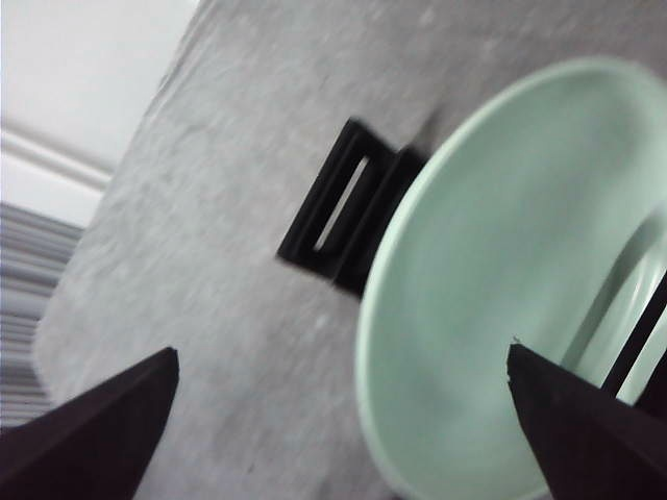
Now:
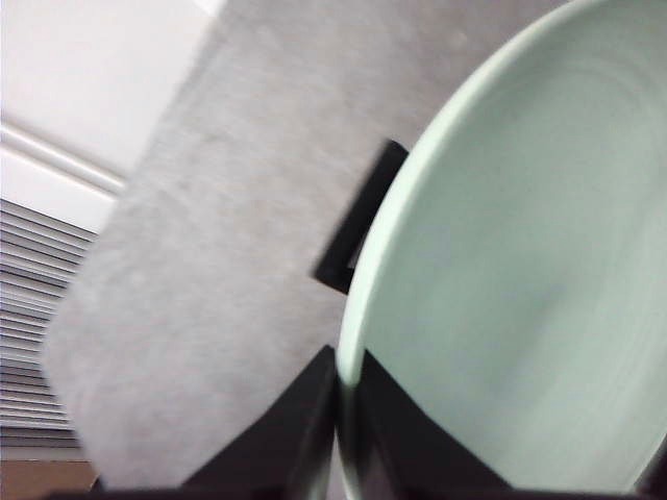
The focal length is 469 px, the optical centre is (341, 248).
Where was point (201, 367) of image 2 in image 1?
[182, 355]
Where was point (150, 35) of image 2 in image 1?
[142, 35]
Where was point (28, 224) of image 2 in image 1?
[26, 226]
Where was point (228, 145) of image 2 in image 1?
[208, 134]
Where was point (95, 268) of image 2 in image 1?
[83, 263]
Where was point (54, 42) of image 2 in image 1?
[47, 44]
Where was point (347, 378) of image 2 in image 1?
moved
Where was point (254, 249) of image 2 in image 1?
[232, 236]
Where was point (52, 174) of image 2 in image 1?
[49, 176]
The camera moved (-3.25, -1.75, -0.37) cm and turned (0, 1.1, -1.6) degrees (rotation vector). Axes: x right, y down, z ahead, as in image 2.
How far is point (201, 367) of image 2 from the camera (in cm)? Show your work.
Match in image 1: (182, 355)
Lens distortion: small
With the camera's turn undone = (182, 355) rotated by (0, -1.1, 1.6) degrees = (169, 351)
Parallax in x = 169 − 201 = -32 px
Pixels from centre = 169 − 341 = -172 px
Depth = (focal length × move right − pixels from centre × move ahead) ÷ parallax = (469 × (-3.25) − (-172) × (-0.37)) ÷ (-32) = (-1524.25 − 63.64) ÷ (-32) = -1587.89 ÷ (-32) = 49.6 cm
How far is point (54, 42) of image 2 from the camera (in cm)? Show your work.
Match in image 1: (47, 44)
Lens distortion: small
With the camera's turn undone = (47, 44) rotated by (0, -1.1, 1.6) degrees = (40, 33)
Parallax in x = 40 − 54 = -14 px
Pixels from centre = 40 − 341 = -301 px
Depth = (focal length × move right − pixels from centre × move ahead) ÷ parallax = (469 × (-3.25) − (-301) × (-0.37)) ÷ (-14) = (-1524.25 − 111.37) ÷ (-14) = -1635.62 ÷ (-14) = 116.8 cm
